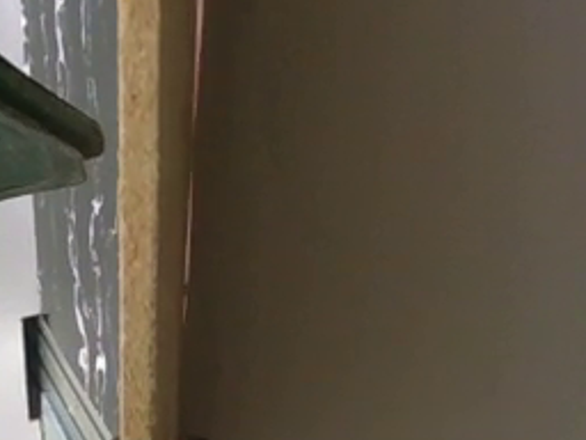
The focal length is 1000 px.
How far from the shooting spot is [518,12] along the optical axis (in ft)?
0.787

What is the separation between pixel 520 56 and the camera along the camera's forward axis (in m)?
0.242

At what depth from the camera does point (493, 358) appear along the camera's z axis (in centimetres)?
26.3

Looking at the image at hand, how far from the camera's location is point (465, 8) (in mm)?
255

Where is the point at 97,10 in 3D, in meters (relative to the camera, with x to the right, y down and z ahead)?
(-0.099, -0.104, 0.508)

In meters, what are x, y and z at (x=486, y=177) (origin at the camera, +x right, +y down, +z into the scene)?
(0.048, -0.010, 0.258)

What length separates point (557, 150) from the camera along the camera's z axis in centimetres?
23.4

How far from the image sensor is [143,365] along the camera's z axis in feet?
0.314

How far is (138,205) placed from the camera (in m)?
0.093

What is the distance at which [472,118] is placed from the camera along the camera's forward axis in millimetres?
260

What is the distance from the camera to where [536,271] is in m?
0.244

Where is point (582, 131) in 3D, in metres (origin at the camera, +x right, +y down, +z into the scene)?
(0.062, -0.018, 0.225)
